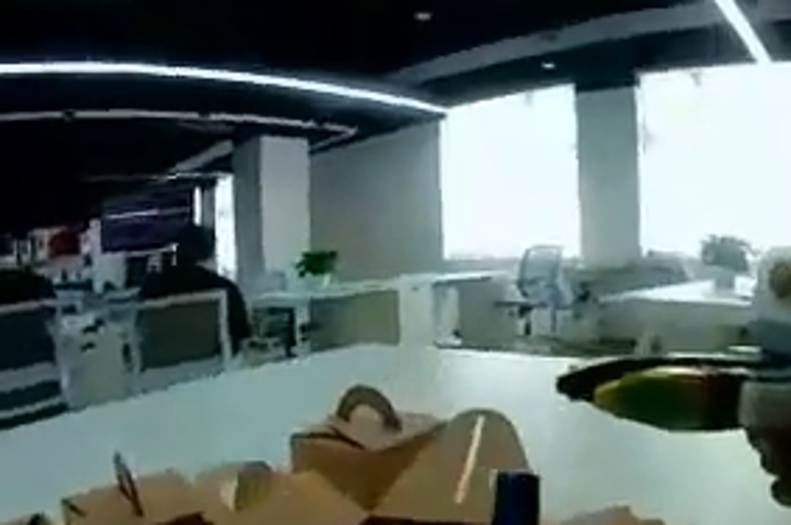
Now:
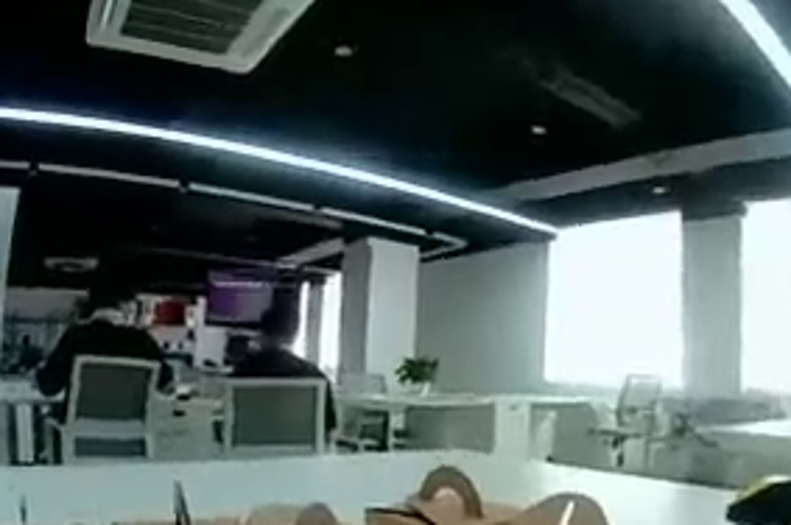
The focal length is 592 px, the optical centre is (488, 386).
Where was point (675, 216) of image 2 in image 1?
[567, 89]
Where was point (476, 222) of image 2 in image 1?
[365, 110]
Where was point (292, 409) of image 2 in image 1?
[197, 322]
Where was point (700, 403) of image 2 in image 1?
[601, 271]
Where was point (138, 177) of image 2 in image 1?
[20, 115]
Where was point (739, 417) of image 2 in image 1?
[641, 283]
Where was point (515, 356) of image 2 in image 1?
[414, 237]
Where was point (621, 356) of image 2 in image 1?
[521, 227]
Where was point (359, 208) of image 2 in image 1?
[245, 109]
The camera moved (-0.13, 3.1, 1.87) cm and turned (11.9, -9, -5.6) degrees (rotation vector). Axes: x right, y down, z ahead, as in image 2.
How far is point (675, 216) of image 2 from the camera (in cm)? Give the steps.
Same point in image 1: (567, 89)
Lens distortion: too large to triangulate
Depth by eye ≈ 479.2 cm
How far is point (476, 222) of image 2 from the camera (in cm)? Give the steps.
Same point in image 1: (365, 110)
Lens distortion: too large to triangulate
Depth by eye ≈ 551.4 cm
